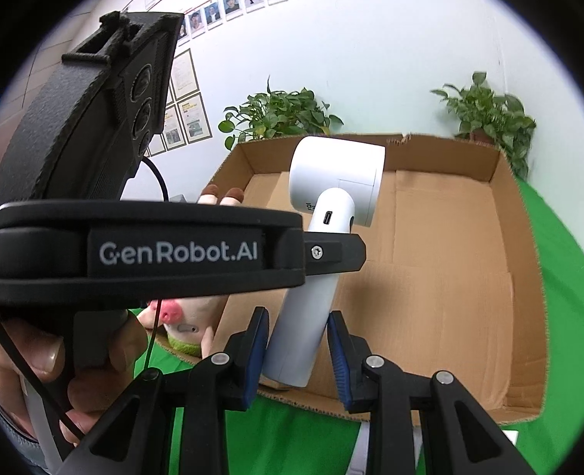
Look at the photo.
Q1. Camera distance of the point at 263,358?
A1. 10.1 centimetres, roughly.

Q2. Camera distance of the point at 426,339?
A2. 19.2 centimetres, roughly.

Q3. Camera distance of the point at 322,187?
A3. 13.7 centimetres, roughly.

Q4. Camera distance of the point at 167,172?
A4. 167.6 centimetres, roughly.

Q5. Camera distance of the point at 167,394?
A5. 5.9 centimetres, roughly.

Q6. Camera distance of the point at 371,152?
A6. 13.2 centimetres, roughly.

Q7. Distance, the point at 167,172 to the point at 263,358?
A7. ~195.0 centimetres

Q8. Estimate the camera's range to the point at 306,338.
A8. Close to 10.2 centimetres.

